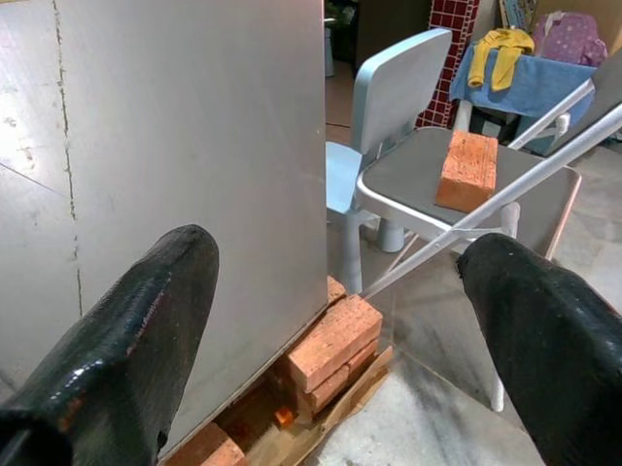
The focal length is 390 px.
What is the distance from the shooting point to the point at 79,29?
0.28m

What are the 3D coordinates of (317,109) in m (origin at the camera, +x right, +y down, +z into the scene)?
(0.009, -0.155, 0.518)

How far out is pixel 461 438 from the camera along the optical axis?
78.9 centimetres

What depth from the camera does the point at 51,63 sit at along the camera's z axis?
272 millimetres

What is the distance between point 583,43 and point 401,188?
3.418 feet

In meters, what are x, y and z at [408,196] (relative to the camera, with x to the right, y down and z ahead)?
(0.187, -0.058, 0.753)

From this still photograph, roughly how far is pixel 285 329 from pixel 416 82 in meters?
0.57

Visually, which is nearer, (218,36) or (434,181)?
(218,36)

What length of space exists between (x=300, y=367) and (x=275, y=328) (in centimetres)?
10.4

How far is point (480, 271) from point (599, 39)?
1.64m

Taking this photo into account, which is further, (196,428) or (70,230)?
(196,428)

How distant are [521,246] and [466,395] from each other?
89.4 centimetres

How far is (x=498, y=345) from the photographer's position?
0.09 metres

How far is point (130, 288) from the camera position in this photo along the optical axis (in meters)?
0.07

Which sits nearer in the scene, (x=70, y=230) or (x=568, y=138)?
(x=70, y=230)

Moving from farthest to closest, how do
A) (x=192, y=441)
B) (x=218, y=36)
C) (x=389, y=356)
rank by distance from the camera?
(x=389, y=356) → (x=192, y=441) → (x=218, y=36)

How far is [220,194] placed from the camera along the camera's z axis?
442mm

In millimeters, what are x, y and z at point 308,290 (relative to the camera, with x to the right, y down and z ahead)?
(-4, 113, 704)

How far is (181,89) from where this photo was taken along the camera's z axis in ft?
1.16

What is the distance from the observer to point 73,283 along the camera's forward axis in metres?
0.35

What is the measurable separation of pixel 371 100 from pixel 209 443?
0.66 metres

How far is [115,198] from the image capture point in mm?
348

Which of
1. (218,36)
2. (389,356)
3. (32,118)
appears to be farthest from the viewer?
(389,356)
